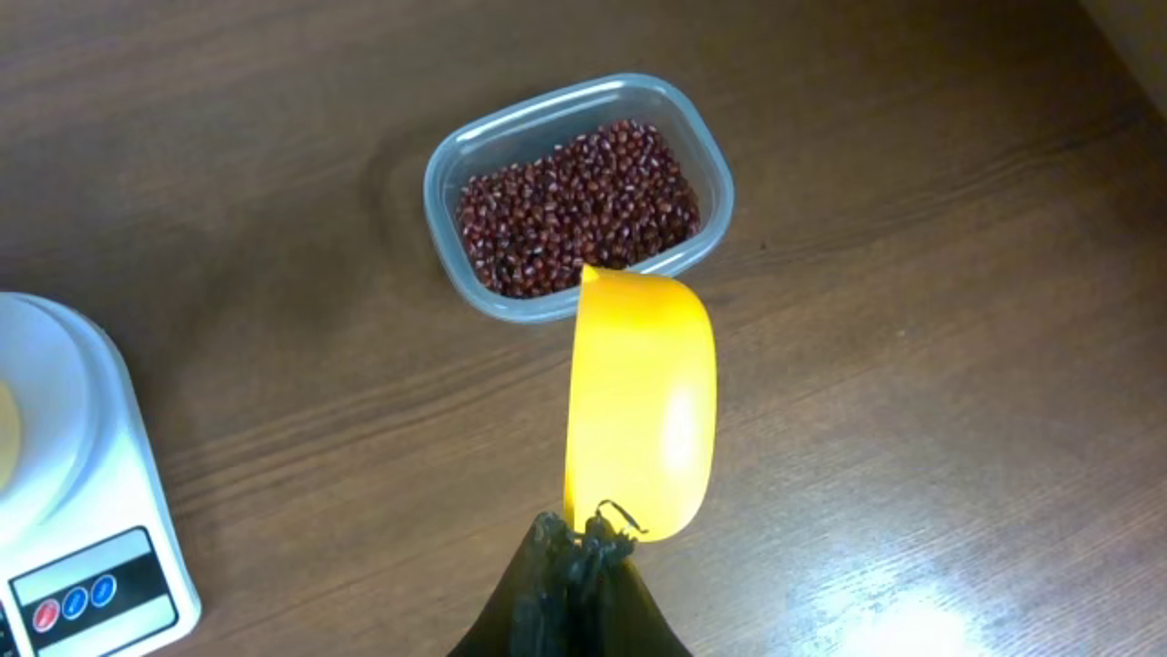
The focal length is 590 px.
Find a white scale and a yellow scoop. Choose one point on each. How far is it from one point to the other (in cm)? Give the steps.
White scale: pixel (99, 599), depth ≈ 30.3 cm
Yellow scoop: pixel (642, 417), depth ≈ 10.1 cm
Gap across the image ≈ 28.7 cm
Depth gap = 30.3 - 10.1 = 20.2 cm
Distance = √(gap across the image² + depth gap²) = √(28.7² + 20.2²) = 35.1 cm
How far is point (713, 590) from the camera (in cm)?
33.9
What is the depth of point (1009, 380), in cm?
38.2
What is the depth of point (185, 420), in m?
0.345
